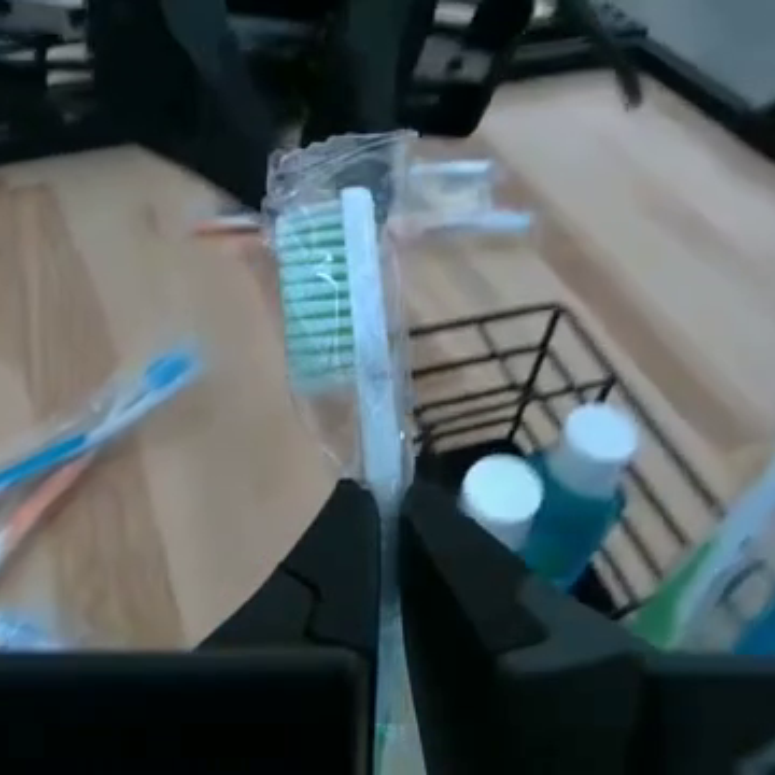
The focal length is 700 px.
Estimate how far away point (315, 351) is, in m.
0.13
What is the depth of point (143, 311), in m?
0.40
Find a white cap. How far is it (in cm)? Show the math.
Location: (502, 485)
Opposite edges: (472, 469), (533, 517)
Apparent span = sqrt((533 - 472)^2 + (517 - 469)^2) = 78 px
Physical span ≈ 2.2 cm
Depth = focal length * physical span / apparent span = 700 * 2.2 / 78 = 19.7 cm
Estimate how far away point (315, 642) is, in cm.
6.1
